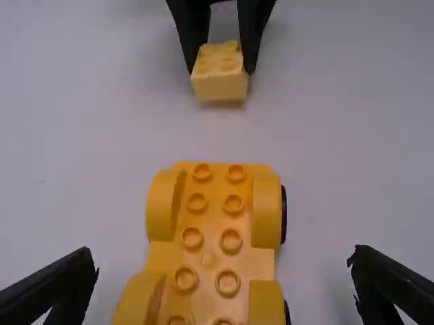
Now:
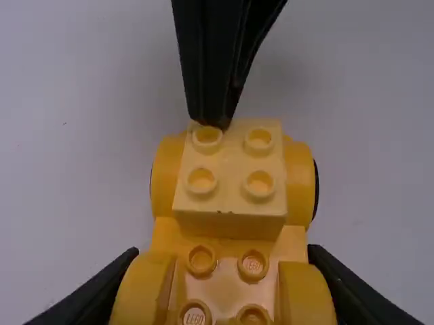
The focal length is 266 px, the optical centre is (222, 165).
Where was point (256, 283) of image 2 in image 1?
[230, 298]
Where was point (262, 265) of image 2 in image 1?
[235, 282]
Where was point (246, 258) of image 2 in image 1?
[222, 277]
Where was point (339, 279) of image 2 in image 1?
on the gripper
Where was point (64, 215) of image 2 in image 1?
hidden
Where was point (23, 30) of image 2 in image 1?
out of view
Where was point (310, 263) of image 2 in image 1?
on the gripper
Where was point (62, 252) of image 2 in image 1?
hidden
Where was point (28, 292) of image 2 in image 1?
out of view
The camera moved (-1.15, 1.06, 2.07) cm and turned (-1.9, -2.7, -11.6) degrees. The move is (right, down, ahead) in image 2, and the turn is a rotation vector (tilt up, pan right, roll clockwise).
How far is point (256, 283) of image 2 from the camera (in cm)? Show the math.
Same point in image 1: (230, 298)
Lens distortion: small
With the camera's turn undone = (230, 298) rotated by (1.9, 2.7, 11.6) degrees = (217, 287)
Parallax in x = 217 - 256 = -39 px
Pixels from centre = 217 - 222 = -5 px
Depth = (focal length * move right - pixels from centre * move ahead) / parallax = (266 * (-1.15) - (-5) * 2.07) / (-39) = (-305.9 - (-10.35)) / (-39) = -295.55 / (-39) = 7.6 cm
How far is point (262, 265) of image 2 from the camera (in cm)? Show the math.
Same point in image 1: (235, 282)
Lens distortion: small
With the camera's turn undone = (235, 282) rotated by (1.9, 2.7, 11.6) degrees = (225, 273)
Parallax in x = 225 - 262 = -37 px
Pixels from centre = 225 - 222 = 3 px
Depth = (focal length * move right - pixels from centre * move ahead) / parallax = (266 * (-1.15) - 3 * 2.07) / (-37) = (-305.9 - 6.21) / (-37) = -312.11 / (-37) = 8.4 cm
